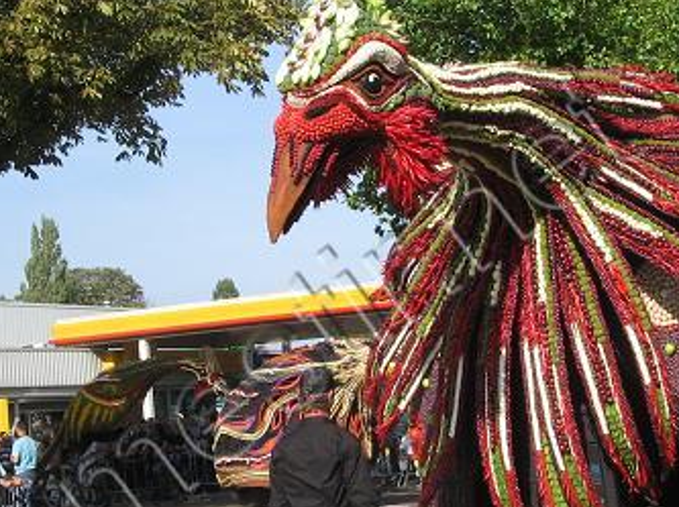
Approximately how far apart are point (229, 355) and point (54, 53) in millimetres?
12840

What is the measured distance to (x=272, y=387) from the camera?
2353 centimetres

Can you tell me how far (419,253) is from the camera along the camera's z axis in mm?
8222

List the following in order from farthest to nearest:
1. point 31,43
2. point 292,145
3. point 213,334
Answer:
point 213,334
point 31,43
point 292,145

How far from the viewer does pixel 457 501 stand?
28.4 ft

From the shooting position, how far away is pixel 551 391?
770 cm

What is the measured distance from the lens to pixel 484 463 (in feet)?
26.4

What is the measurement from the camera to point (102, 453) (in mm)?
28846

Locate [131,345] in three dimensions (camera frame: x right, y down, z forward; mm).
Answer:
(-5434, 2400, 35687)

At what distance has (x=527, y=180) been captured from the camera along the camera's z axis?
786 centimetres

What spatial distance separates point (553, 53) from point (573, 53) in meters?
0.34

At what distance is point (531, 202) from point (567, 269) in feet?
1.46

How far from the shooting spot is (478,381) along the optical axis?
8183mm

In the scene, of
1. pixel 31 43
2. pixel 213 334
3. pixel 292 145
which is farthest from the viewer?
pixel 213 334

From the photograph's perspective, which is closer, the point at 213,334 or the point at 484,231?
the point at 484,231

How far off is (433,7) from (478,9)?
74 cm

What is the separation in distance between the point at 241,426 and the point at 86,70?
7.41 metres

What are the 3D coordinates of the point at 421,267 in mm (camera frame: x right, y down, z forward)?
(486, 86, 8140)

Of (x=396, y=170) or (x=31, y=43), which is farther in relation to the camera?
(x=31, y=43)

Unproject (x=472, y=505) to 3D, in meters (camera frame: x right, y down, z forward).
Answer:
(0.86, 1.63, 8.77)

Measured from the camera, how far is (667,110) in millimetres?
8394

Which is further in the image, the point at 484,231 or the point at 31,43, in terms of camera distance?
the point at 31,43

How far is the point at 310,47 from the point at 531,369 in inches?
86.6
